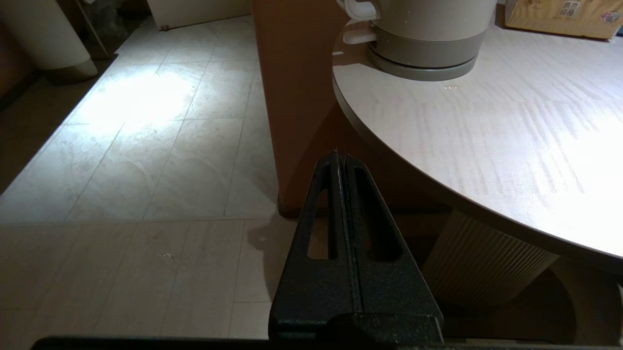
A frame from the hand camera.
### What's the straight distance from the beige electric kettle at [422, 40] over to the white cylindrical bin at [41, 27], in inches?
about 72.0 inches

